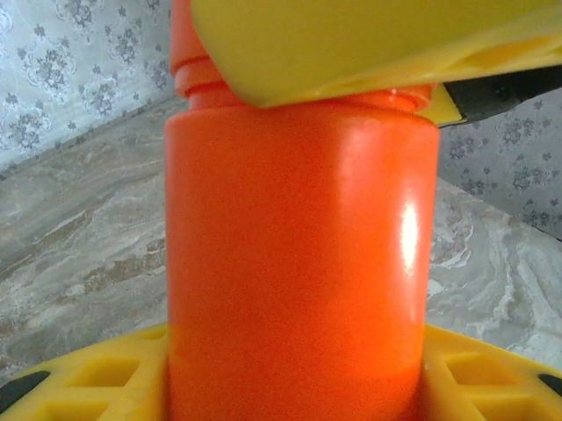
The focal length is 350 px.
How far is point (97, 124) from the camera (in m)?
0.53
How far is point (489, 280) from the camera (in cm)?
45.4
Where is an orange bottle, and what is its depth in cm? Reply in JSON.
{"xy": [299, 205], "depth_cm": 4.9}
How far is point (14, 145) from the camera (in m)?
0.43
